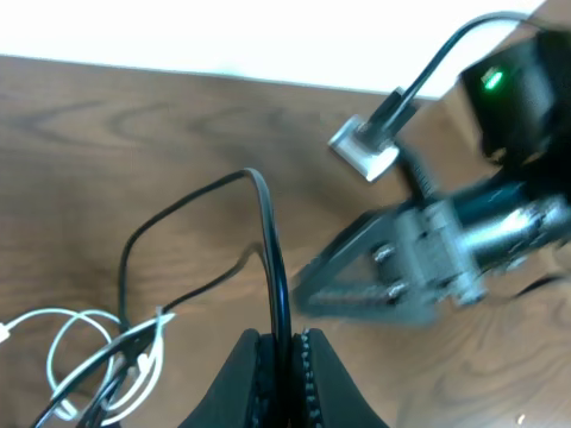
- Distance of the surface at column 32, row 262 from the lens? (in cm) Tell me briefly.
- The depth is 35.6cm.
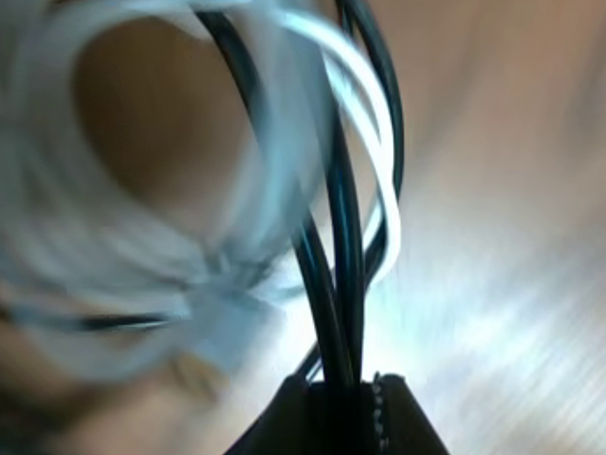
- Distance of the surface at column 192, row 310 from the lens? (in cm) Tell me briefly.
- The depth is 17.0cm.
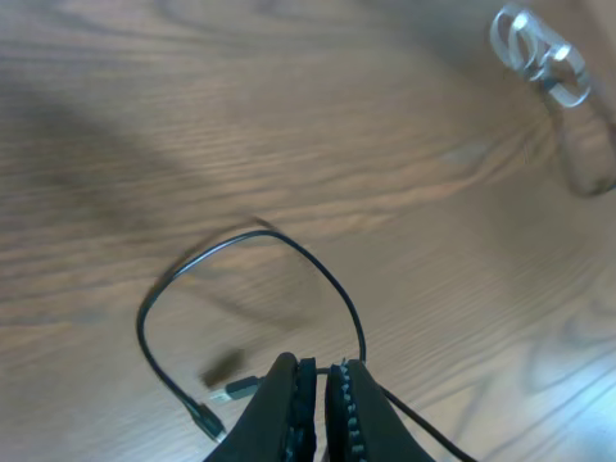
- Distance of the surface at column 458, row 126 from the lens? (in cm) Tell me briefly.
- The depth is 49.3cm.
